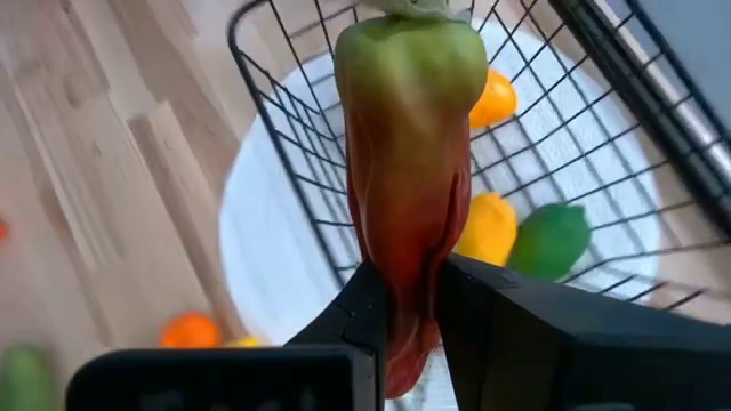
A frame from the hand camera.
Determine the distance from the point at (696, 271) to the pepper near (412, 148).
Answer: 0.35 m
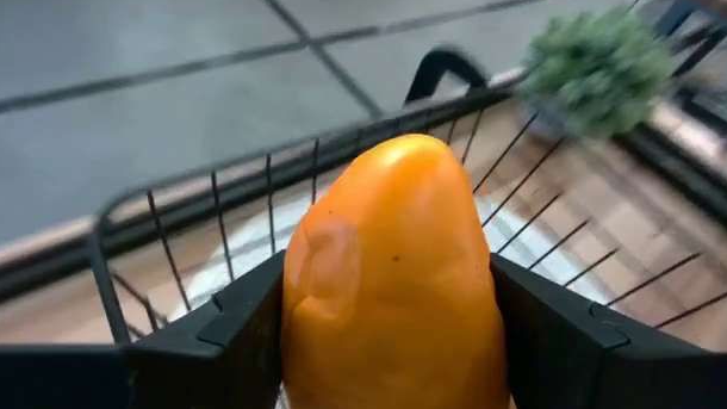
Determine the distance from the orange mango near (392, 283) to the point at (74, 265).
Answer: 0.27 m
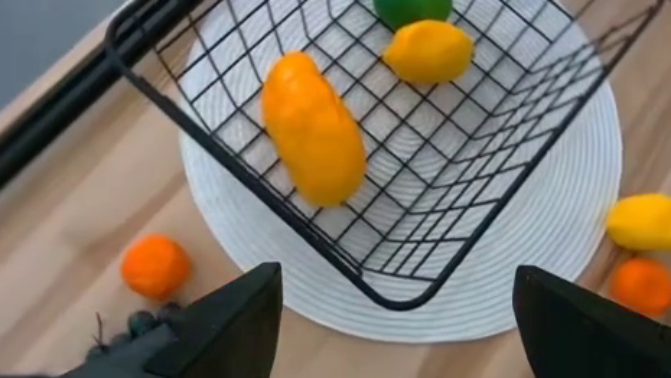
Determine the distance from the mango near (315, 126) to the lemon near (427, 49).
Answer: 0.11 m
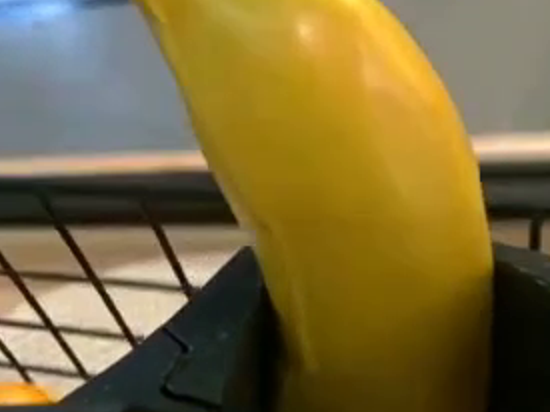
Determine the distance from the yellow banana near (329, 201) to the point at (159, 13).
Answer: 0.03 m
